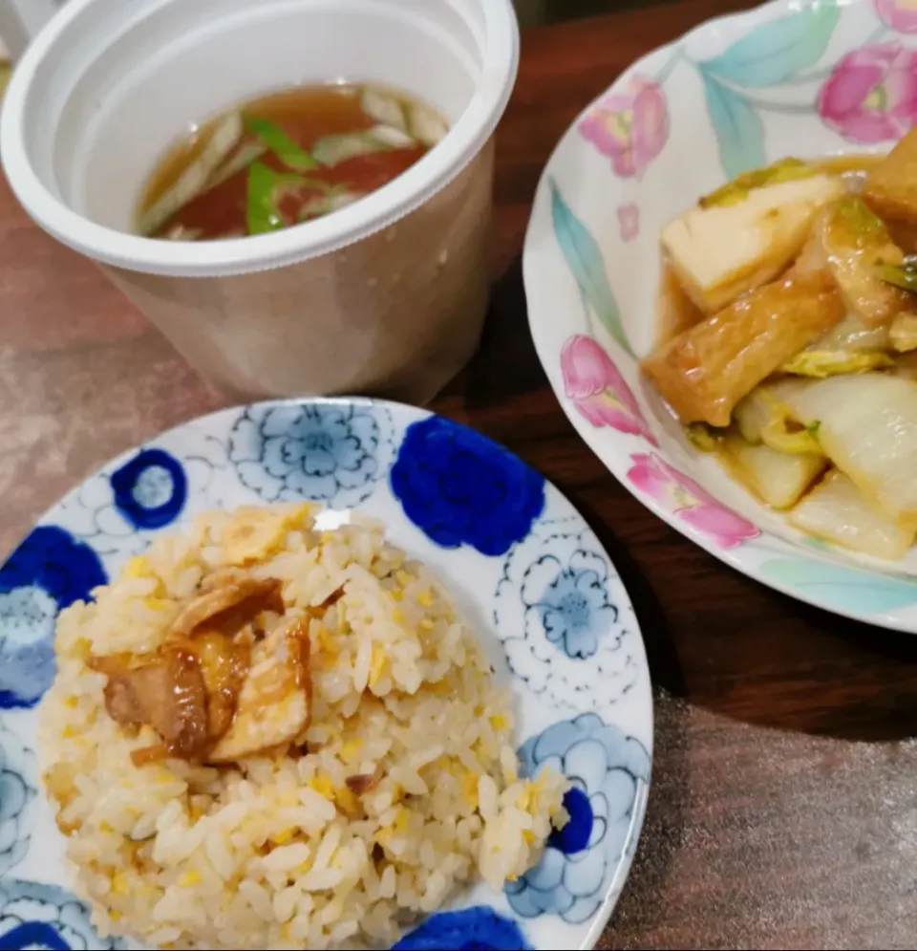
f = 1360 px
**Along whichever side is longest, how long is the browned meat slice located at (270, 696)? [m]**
0.036 metres

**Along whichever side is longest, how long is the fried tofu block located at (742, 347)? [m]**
0.053 metres

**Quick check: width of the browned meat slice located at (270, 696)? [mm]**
17 millimetres

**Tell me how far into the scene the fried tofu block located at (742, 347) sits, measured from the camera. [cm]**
35.0 centimetres

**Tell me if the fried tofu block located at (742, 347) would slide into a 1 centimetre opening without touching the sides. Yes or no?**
no

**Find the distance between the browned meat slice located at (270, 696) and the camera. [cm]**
31.1 centimetres

